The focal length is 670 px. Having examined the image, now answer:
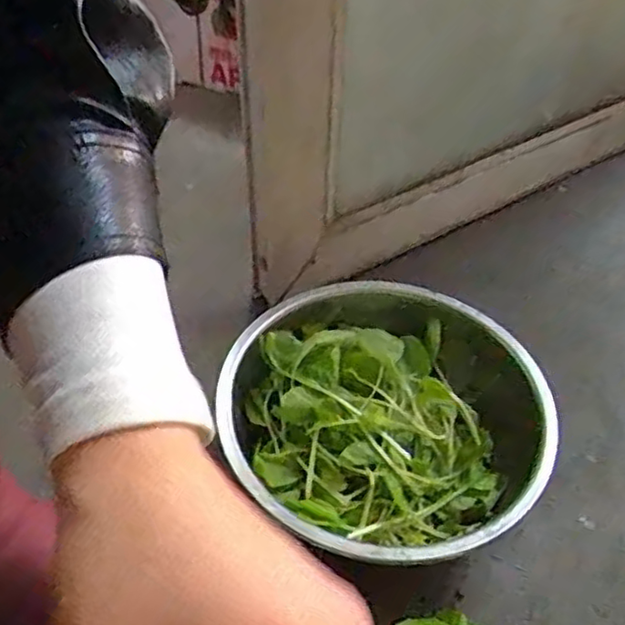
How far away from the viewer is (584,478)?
22.84 inches

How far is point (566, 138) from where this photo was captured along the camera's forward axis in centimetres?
87.4

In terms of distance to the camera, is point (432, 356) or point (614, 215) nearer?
point (432, 356)

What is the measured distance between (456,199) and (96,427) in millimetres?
681

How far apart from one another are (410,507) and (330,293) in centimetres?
19.8

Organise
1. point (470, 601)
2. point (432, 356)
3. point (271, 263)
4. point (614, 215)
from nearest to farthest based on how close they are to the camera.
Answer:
point (470, 601) < point (432, 356) < point (271, 263) < point (614, 215)

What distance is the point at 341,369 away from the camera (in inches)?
21.35

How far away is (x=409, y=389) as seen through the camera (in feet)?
1.758

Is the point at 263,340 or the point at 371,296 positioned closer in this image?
the point at 263,340

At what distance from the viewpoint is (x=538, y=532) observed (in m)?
0.547

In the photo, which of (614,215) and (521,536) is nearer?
(521,536)

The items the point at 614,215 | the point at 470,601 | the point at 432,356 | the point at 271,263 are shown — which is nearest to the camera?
the point at 470,601

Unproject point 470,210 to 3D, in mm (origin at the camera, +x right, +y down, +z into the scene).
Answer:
(199, -128, 842)

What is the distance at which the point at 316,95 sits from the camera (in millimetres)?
617

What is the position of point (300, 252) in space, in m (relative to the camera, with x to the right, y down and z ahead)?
(-0.012, -0.056, 0.627)

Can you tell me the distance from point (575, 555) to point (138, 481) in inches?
17.95

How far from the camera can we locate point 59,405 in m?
0.193

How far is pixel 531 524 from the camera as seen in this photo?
552 millimetres

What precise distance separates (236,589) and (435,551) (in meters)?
0.282

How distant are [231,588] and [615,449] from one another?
51.9cm

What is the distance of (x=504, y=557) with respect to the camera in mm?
531

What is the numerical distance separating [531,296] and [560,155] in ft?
0.749

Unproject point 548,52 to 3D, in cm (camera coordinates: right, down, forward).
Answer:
(28.6, -31.4, 80.7)
